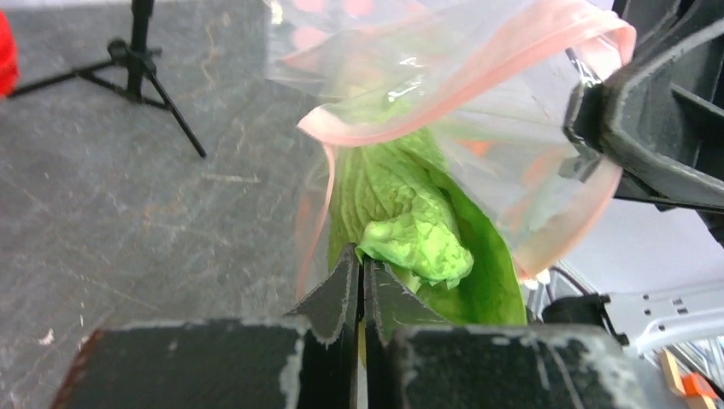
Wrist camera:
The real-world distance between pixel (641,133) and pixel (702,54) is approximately 2 inches.
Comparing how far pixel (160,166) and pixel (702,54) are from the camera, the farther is pixel (160,166).
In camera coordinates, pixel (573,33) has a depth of 3 inches.
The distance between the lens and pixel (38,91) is 15 inches.
